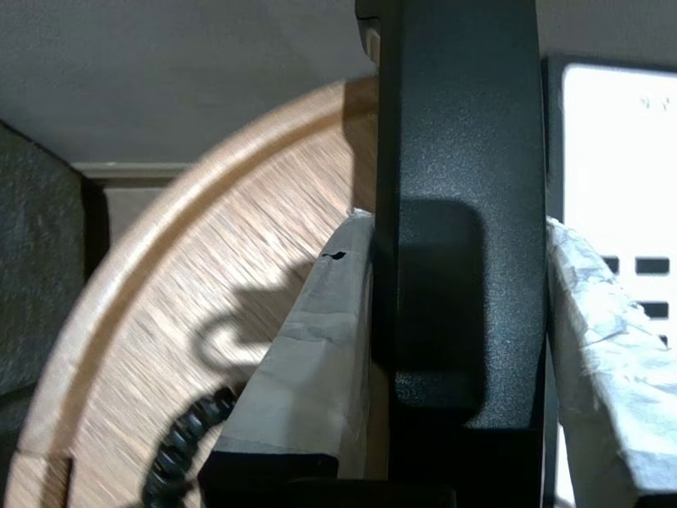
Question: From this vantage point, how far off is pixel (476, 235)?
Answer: 11.4 centimetres

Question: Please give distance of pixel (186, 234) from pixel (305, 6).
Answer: 20.1 centimetres

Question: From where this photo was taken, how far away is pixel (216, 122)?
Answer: 58.9 centimetres

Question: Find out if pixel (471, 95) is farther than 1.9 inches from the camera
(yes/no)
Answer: yes

